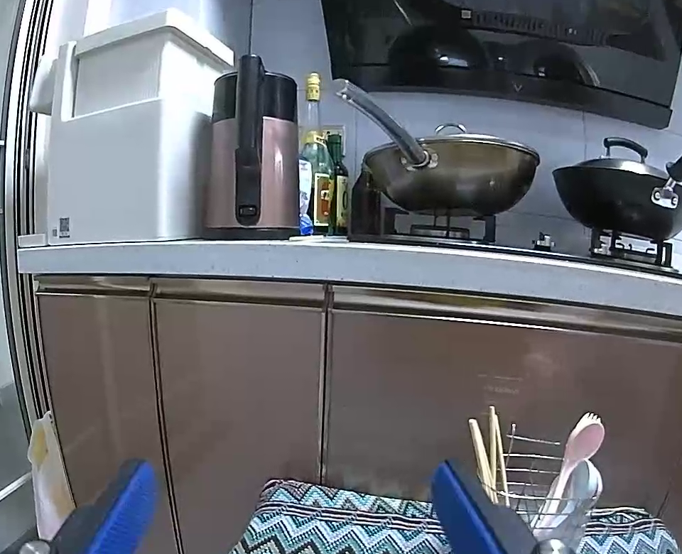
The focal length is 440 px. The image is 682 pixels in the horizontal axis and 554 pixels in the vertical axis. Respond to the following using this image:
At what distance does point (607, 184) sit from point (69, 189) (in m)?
0.902

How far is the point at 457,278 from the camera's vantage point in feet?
1.662

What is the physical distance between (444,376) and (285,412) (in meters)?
0.221

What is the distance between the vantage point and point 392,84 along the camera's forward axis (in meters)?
0.996

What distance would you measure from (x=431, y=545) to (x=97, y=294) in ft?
1.974

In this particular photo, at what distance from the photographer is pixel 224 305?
1.874 ft

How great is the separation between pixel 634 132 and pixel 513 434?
92.9 centimetres

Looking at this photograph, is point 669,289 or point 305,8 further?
point 305,8

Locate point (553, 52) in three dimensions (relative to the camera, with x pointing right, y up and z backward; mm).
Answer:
(516, 556, -863)

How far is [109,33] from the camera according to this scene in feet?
1.829

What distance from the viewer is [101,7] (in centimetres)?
78.2

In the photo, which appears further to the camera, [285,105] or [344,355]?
[285,105]

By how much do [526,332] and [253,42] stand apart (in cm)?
104.1

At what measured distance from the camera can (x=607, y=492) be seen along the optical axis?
505 millimetres

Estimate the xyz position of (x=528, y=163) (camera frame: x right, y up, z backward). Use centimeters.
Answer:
(32.6, 20.5, -69.3)

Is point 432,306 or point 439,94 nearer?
point 432,306

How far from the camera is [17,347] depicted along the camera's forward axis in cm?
79.4

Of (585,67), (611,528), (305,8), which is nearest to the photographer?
(611,528)

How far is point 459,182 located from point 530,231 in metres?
0.436

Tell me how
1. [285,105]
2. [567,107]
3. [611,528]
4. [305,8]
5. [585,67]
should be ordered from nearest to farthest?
[611,528], [285,105], [585,67], [567,107], [305,8]

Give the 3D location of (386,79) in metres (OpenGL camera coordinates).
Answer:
(0.118, 0.487, -0.990)

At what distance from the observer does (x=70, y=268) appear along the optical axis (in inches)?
23.74

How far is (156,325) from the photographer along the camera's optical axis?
59.5 centimetres
